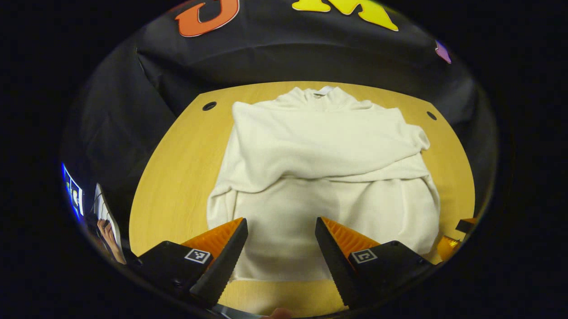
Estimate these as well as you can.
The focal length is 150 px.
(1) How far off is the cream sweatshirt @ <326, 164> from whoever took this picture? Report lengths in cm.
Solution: 20.6 centimeters.
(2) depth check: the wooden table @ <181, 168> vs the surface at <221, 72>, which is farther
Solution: The surface at <221, 72>.
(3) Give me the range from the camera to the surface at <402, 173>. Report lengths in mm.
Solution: 185 millimeters.
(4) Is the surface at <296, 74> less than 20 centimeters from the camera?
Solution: No.
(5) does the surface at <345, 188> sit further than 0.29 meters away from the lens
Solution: No.
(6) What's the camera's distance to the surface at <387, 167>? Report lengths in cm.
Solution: 19.5 centimeters.
